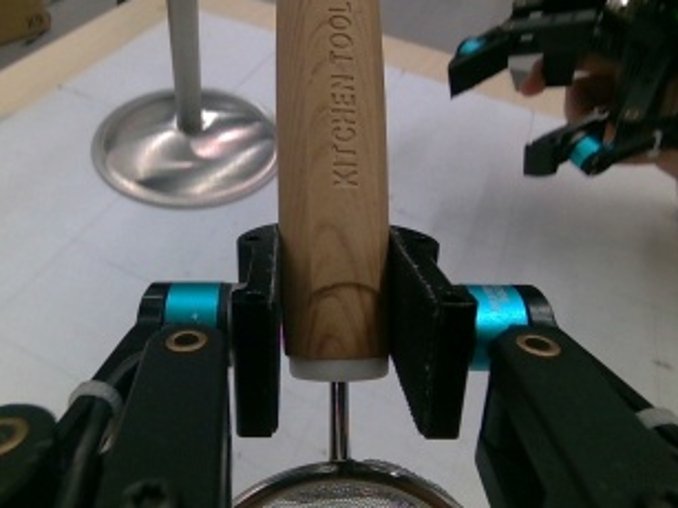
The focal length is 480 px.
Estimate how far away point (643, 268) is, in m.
0.328
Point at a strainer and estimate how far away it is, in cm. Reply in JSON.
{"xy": [343, 482], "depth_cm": 8.5}
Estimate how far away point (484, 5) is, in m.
2.172
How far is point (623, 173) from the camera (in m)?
0.398
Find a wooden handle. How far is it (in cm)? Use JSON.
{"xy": [330, 60], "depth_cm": 9.2}
